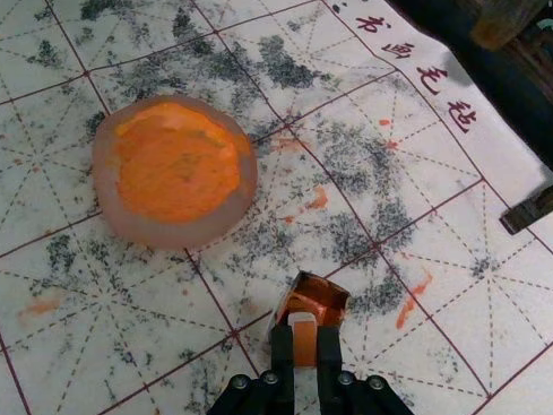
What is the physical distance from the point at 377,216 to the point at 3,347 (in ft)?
0.697

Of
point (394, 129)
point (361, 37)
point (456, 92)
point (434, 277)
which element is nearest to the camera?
point (434, 277)

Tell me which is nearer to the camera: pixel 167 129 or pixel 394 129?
pixel 167 129

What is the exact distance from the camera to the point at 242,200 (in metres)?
0.257

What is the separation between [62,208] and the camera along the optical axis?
0.255m

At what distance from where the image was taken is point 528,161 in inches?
12.22

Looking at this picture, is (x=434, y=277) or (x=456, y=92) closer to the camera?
(x=434, y=277)

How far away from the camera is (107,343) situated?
0.739ft

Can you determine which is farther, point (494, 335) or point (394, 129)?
point (394, 129)

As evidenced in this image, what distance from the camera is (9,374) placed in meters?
0.214

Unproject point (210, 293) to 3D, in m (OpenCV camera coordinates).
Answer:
(-0.035, 0.046, 0.243)

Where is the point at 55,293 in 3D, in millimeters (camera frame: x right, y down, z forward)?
(-115, 45, 233)

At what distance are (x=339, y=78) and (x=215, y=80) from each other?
0.298ft

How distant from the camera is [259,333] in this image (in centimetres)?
23.6

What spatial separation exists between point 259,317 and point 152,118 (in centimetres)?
13.6

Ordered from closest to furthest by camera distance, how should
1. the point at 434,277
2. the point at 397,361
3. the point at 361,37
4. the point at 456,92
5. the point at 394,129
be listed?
the point at 397,361 < the point at 434,277 < the point at 394,129 < the point at 456,92 < the point at 361,37

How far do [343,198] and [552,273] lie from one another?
0.138m

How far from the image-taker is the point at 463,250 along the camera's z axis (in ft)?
0.895

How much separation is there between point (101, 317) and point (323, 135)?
0.568 ft

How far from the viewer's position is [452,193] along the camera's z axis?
0.290 metres

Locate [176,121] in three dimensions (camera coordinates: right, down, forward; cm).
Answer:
(-6.1, -5.3, 27.4)

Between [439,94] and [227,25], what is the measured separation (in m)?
0.167

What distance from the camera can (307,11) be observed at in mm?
354
